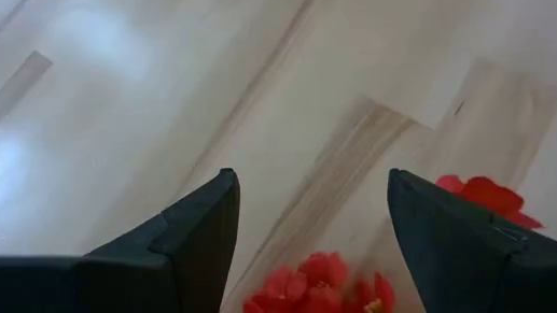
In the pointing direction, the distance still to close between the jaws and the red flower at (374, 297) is 2 centimeters.
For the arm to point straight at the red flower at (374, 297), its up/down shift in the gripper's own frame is 7 centimeters down.
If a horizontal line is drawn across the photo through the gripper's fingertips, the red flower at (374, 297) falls below it.
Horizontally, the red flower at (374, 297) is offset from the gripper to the right.
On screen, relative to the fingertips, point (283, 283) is lower.
